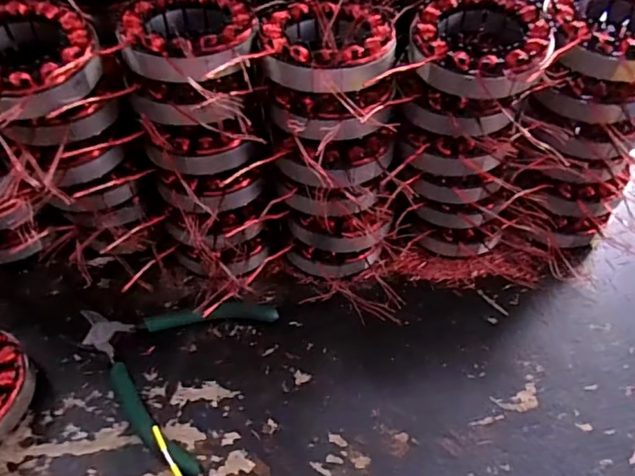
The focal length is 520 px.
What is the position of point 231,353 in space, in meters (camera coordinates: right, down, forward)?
(-0.064, 0.086, 0.387)

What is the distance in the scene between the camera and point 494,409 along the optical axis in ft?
1.188

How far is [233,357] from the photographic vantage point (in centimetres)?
38.5

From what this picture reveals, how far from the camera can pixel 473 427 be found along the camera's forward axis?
354 millimetres

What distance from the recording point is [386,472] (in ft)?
1.092

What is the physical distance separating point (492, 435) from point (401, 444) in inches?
2.48

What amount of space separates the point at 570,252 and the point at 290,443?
0.955 feet

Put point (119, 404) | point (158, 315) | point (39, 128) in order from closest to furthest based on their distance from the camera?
1. point (39, 128)
2. point (119, 404)
3. point (158, 315)

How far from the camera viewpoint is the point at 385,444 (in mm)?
345

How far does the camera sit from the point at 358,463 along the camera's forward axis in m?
0.337

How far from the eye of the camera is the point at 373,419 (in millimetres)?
355

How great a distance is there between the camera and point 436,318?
0.408 metres

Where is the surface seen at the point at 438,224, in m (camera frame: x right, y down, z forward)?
(0.099, -0.011, 0.422)

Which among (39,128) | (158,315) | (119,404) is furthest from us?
(158,315)

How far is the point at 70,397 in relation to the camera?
0.363 m

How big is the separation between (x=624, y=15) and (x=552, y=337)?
236mm

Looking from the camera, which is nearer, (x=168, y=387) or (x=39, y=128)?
(x=39, y=128)

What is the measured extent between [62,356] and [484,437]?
30.4 cm

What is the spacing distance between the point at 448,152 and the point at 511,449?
20.4 centimetres

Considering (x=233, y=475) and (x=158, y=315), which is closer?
(x=233, y=475)

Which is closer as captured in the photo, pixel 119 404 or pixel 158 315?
pixel 119 404

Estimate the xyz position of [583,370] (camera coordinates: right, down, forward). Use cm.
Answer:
(19.8, 9.9, 38.2)

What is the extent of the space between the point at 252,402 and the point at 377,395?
0.290 feet
